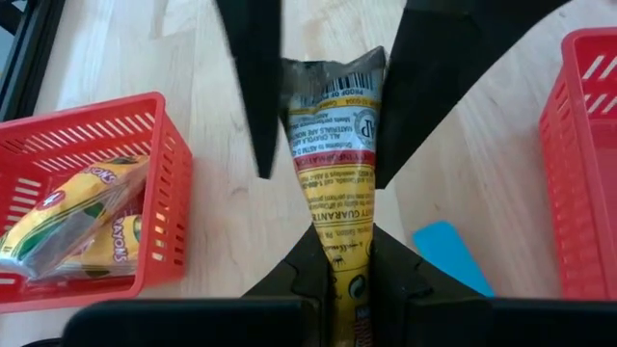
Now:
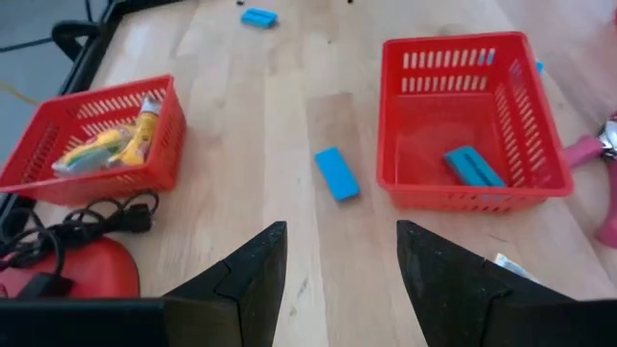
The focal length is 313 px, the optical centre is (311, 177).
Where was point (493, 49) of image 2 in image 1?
out of view
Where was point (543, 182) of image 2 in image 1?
out of view
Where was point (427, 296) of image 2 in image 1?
on the gripper
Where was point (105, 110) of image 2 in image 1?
[61, 143]
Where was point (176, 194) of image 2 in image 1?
[189, 287]
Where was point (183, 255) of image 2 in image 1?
out of view
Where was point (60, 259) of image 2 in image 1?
out of view
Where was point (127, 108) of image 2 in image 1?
[95, 140]
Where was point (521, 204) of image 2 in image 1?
out of view
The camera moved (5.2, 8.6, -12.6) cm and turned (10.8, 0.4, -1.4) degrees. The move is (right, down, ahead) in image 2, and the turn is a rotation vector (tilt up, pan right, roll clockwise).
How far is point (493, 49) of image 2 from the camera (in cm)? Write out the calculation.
Match in image 1: out of view, so can't triangulate
Depth ≈ 26.4 cm
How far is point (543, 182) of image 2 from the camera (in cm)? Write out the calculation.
Match in image 1: out of view, so can't triangulate
Depth ≈ 20.4 cm
